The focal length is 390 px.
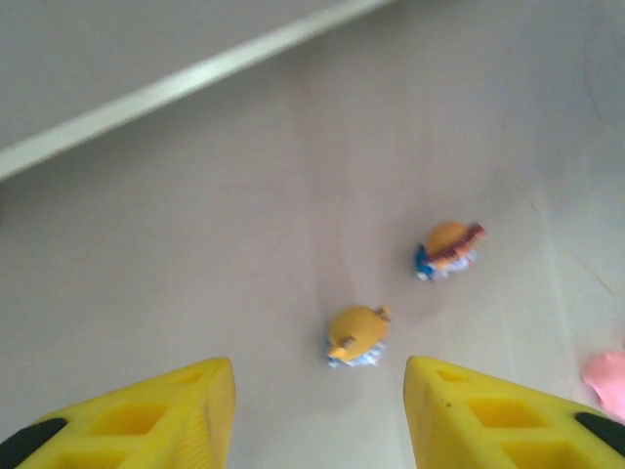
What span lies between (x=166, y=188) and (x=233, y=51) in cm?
8.7

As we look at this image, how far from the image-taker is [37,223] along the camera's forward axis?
0.666 feet

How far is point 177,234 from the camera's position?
0.716 ft

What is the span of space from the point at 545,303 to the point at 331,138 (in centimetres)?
18.4

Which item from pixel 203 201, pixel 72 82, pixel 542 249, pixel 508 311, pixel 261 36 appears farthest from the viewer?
pixel 542 249

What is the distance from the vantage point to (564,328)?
10.10 inches

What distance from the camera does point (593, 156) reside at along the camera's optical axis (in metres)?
0.32

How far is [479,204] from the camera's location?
10.79 inches

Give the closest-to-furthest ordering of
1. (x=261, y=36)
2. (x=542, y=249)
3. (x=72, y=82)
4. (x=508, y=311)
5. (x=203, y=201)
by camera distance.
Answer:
(x=72, y=82), (x=261, y=36), (x=203, y=201), (x=508, y=311), (x=542, y=249)

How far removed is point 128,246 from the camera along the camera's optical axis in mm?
210

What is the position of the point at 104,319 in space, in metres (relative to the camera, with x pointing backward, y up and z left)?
(-0.195, -0.044, 0.107)

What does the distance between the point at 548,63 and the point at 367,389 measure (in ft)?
1.09

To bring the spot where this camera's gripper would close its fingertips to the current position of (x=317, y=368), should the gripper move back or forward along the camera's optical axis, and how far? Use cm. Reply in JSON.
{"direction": "forward", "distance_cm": 11.8}

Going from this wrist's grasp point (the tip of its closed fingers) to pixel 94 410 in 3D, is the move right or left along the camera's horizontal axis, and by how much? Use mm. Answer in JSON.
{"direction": "left", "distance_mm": 40}

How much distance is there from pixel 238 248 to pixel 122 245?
6.3 centimetres

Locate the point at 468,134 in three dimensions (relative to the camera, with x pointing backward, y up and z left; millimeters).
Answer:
(-294, 77, -119)

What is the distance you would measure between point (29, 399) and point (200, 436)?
0.16m

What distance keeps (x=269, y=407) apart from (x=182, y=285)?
0.261 feet

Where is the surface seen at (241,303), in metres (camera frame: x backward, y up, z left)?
(-0.214, -0.039, 0.040)

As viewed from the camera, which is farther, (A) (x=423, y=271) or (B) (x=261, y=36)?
(A) (x=423, y=271)

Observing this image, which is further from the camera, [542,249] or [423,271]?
[542,249]

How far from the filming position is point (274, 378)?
0.20m

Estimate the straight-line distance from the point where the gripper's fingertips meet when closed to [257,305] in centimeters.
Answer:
12.6

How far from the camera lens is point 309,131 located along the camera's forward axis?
26.1cm

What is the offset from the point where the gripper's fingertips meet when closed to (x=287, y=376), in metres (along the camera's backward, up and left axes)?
(-0.113, -0.042, 0.015)

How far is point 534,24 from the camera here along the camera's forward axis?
1.179ft

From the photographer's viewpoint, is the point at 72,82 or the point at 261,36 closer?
the point at 72,82
